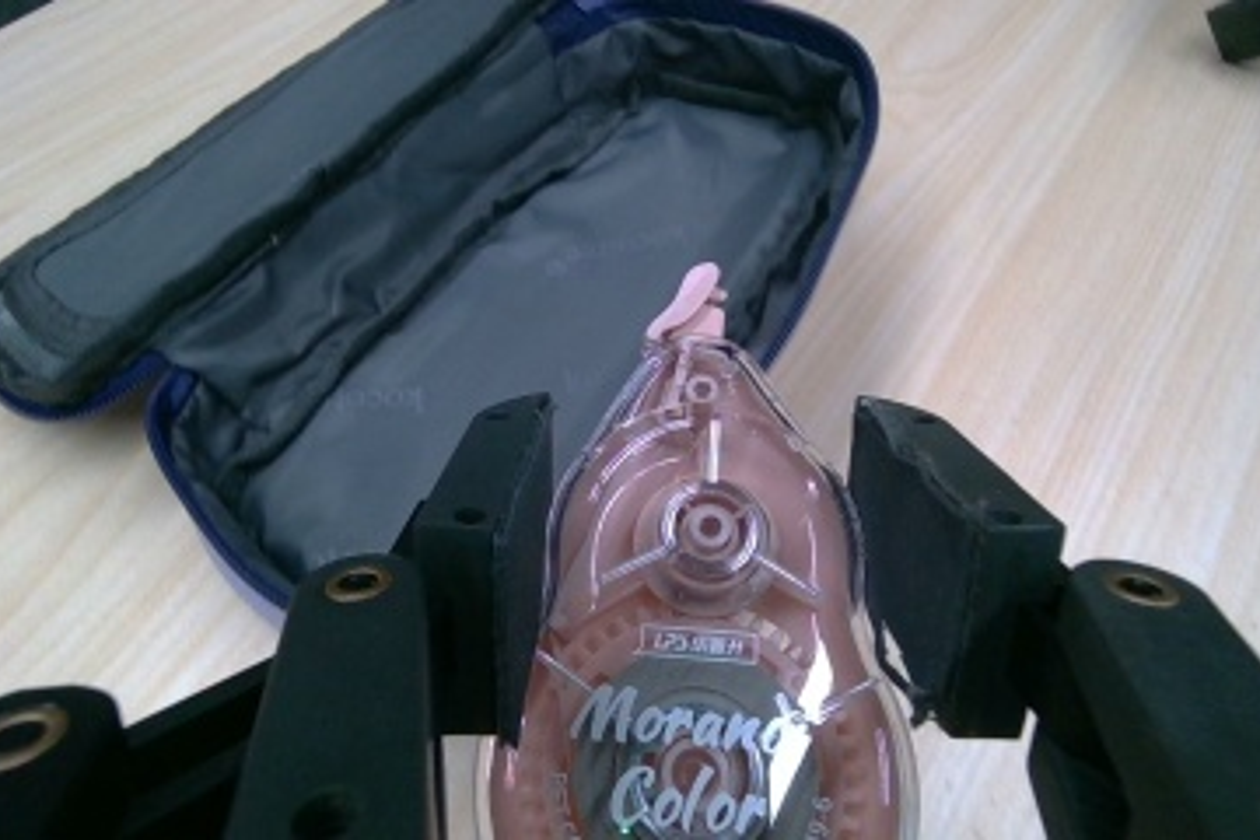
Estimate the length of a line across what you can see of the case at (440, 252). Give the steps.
Real size ≈ 21.4 cm
Opposite edges: (152, 399), (851, 43)
Apparent size = √((851 - 152)² + (399 - 43)²) = 784 px
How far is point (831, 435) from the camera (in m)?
0.212
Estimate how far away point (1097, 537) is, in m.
0.194
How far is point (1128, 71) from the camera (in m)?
0.294
